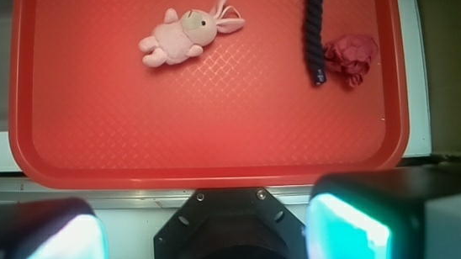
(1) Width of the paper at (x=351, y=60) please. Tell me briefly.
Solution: Around 4.8 centimetres across.
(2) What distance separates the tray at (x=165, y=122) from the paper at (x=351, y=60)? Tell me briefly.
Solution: Best guess: 19.3 centimetres.
